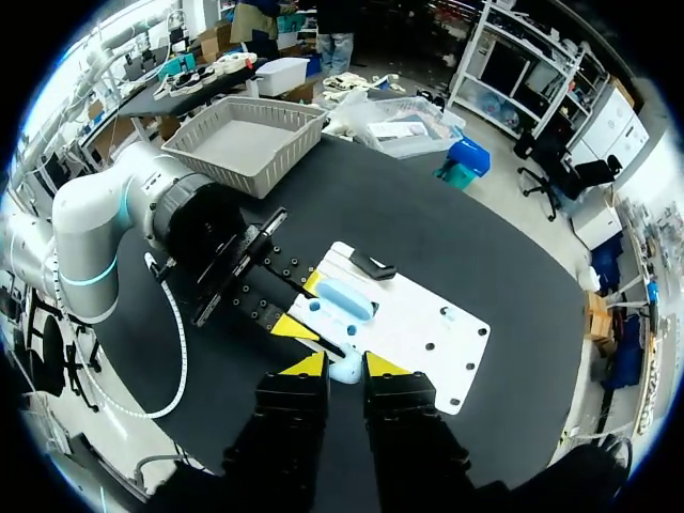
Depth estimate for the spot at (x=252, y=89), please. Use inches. The depth is 38.6 inches.
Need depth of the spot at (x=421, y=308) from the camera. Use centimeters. That's 32.0 centimeters.
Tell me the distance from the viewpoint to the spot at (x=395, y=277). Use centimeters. I'd estimate 33.6 centimeters.
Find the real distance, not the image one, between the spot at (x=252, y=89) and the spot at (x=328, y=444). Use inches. Close to 64.8 inches.
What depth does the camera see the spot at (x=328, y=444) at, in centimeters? Roughly 24.3 centimeters from the viewpoint.
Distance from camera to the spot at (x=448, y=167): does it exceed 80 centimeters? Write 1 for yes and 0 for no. 1
